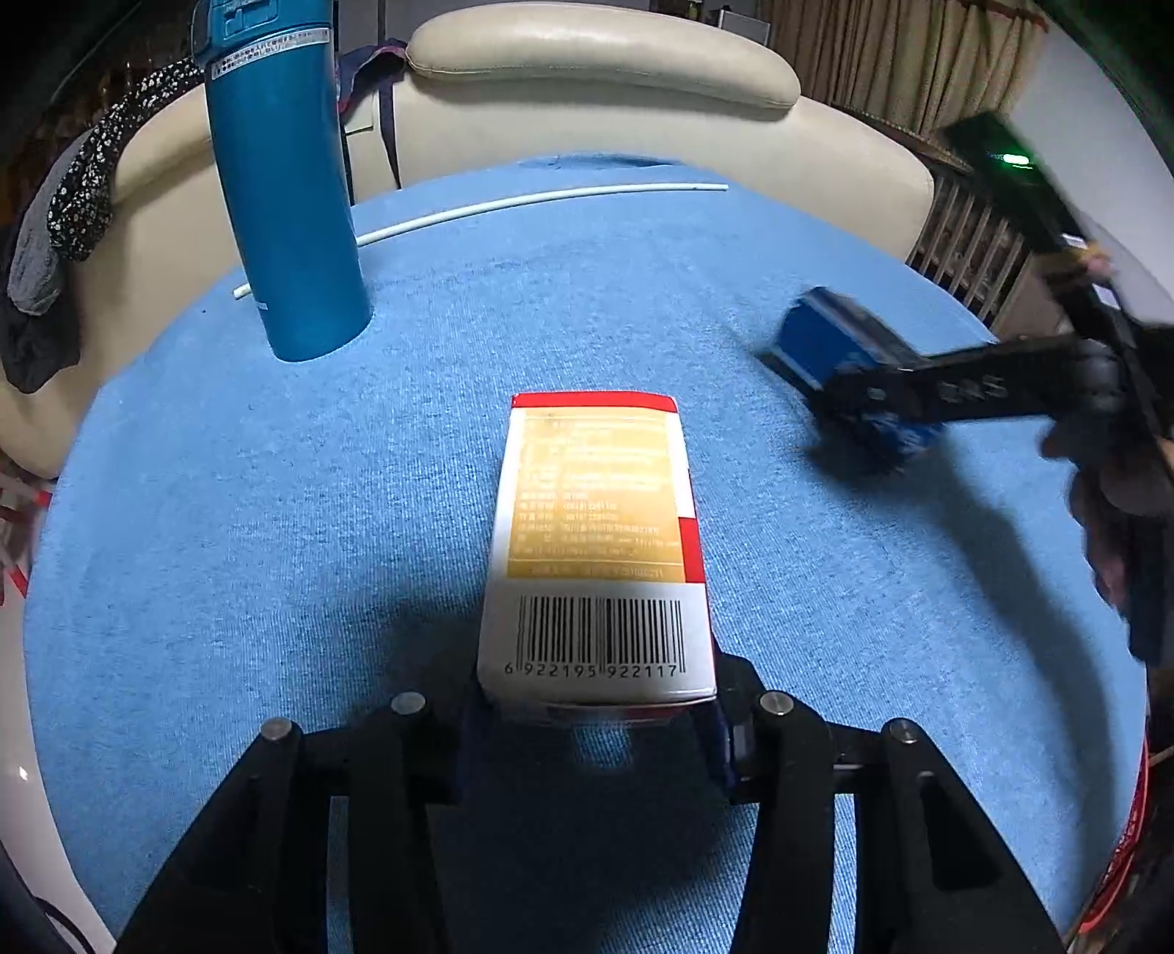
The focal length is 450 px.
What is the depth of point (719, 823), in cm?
9.9
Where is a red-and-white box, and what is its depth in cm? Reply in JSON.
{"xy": [599, 543], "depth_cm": 9.4}
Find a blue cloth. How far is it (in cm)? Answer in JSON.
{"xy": [293, 514], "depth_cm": 14.6}
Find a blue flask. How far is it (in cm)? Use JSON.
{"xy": [287, 183], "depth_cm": 12.8}
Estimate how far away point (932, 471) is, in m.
0.19
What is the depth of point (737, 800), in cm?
6.5
